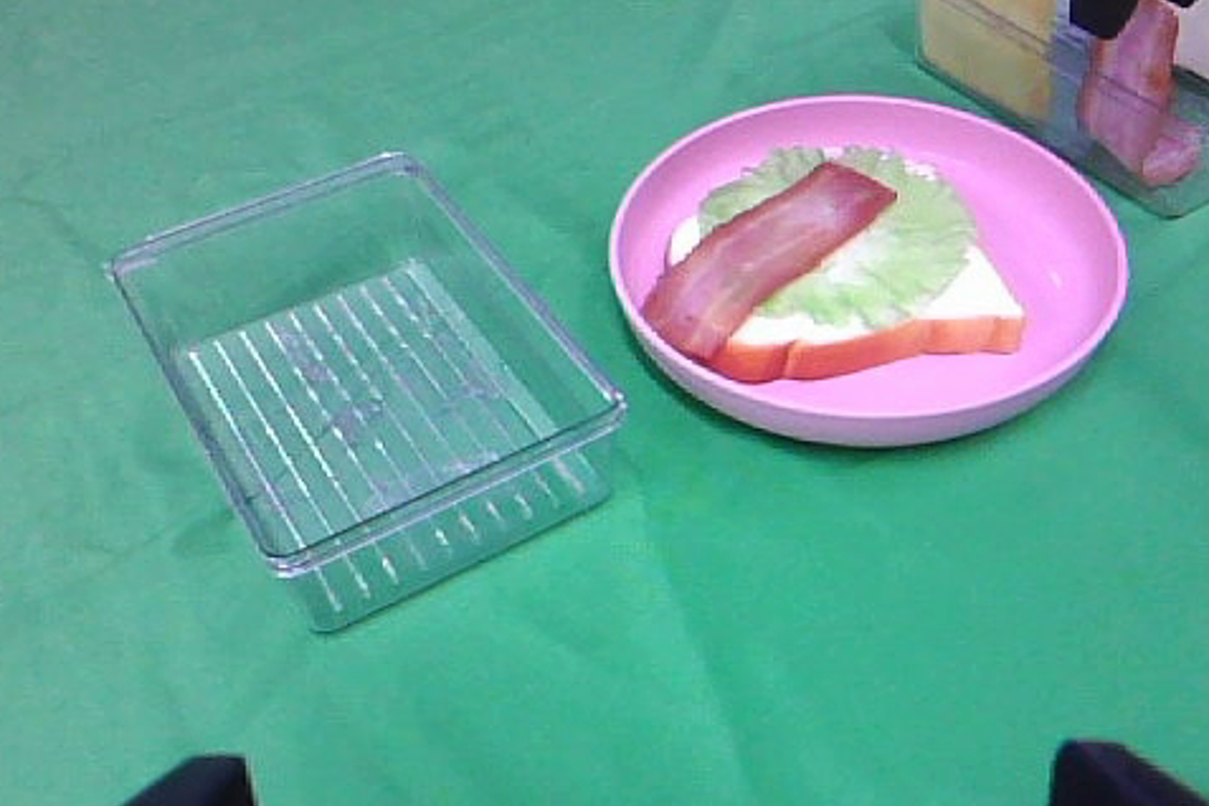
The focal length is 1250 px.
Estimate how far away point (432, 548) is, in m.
0.433
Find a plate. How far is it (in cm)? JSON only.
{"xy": [1048, 231], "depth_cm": 54.6}
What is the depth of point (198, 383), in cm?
52.1
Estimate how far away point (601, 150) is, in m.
0.621
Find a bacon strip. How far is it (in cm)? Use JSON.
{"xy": [784, 234], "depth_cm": 52.2}
